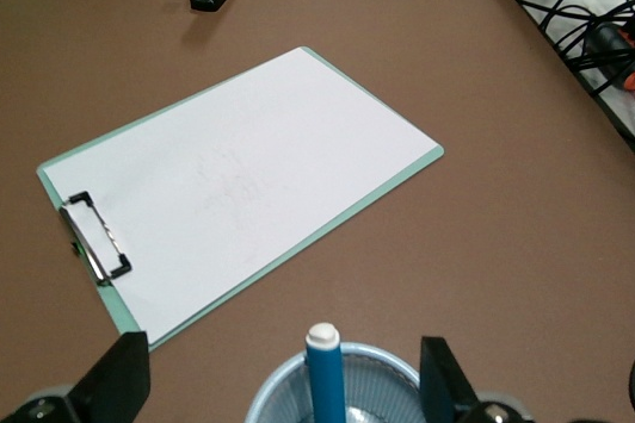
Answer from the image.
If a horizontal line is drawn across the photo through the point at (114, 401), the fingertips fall above it.
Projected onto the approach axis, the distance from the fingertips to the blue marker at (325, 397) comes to 1.2 in.
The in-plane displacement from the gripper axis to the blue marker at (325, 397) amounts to 0.5 in to the right and 1.5 in down.
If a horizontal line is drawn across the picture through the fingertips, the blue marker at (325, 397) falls below it.
